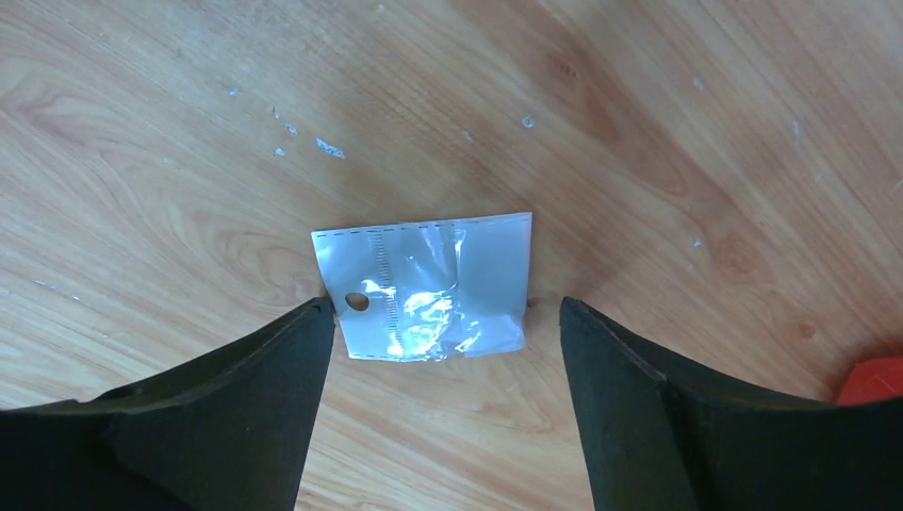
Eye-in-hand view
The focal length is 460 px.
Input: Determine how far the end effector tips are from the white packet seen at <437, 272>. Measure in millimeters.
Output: The fingertips are 14 mm from the white packet seen at <437, 272>.
